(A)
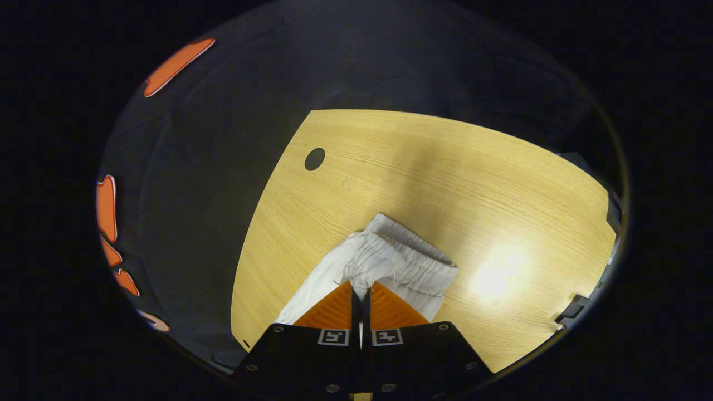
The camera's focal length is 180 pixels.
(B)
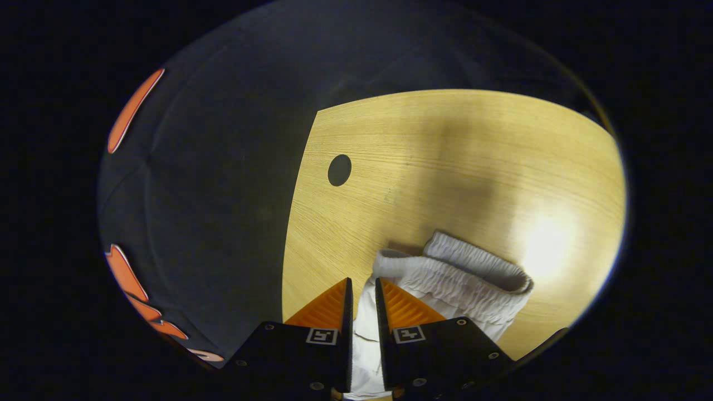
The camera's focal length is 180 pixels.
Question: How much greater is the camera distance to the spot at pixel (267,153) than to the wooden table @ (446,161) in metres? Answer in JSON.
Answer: {"result_m": 0.163}

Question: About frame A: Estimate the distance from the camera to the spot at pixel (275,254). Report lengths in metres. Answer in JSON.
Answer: {"result_m": 0.345}

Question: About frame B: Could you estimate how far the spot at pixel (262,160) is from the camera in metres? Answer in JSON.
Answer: {"result_m": 0.337}

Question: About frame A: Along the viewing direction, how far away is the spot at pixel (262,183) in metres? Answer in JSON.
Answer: {"result_m": 0.434}

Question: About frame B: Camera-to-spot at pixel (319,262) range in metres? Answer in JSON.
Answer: {"result_m": 0.310}

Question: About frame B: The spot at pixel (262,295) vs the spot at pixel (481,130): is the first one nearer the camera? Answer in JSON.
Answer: {"result": false}

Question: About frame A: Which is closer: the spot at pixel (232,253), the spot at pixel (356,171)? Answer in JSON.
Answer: {"result": "spot at pixel (356,171)"}

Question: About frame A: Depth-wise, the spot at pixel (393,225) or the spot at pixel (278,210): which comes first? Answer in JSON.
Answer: {"result": "spot at pixel (393,225)"}

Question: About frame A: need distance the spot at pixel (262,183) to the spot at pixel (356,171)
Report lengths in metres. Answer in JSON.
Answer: {"result_m": 0.292}

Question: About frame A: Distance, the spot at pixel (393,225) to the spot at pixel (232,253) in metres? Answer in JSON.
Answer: {"result_m": 0.498}

